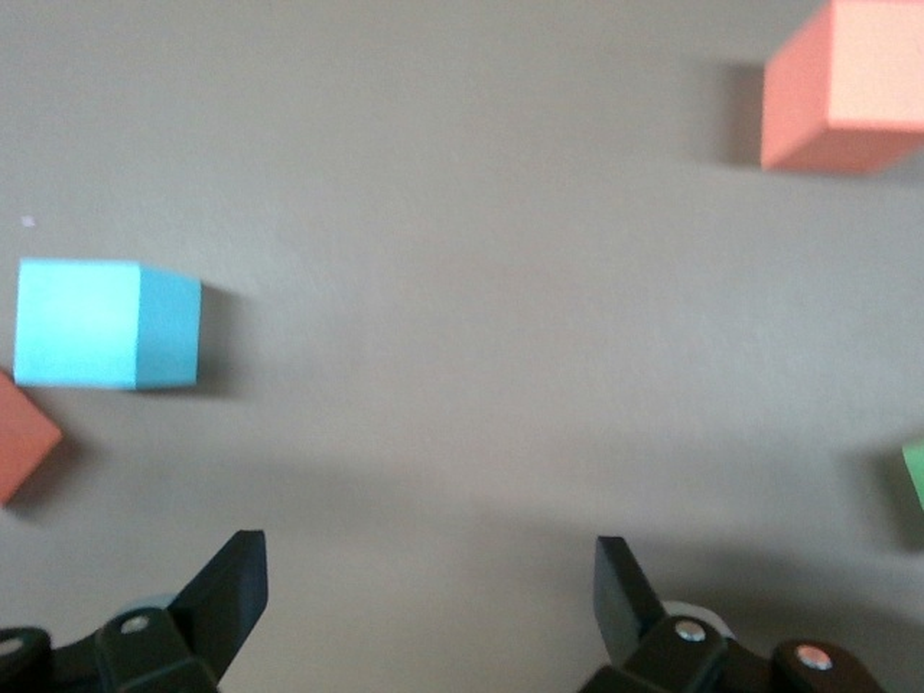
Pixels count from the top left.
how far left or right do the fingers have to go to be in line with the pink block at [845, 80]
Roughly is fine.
183 mm right
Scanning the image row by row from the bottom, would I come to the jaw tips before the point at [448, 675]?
no
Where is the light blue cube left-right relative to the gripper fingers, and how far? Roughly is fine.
167 mm left
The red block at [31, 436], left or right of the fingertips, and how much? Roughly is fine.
234 mm left
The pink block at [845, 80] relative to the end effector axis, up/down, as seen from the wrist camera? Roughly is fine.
178 mm up
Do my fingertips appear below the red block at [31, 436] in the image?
yes
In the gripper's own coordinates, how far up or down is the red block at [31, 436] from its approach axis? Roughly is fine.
2 mm up
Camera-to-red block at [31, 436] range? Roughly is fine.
~311 mm
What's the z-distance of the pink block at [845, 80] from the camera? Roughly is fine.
~254 mm
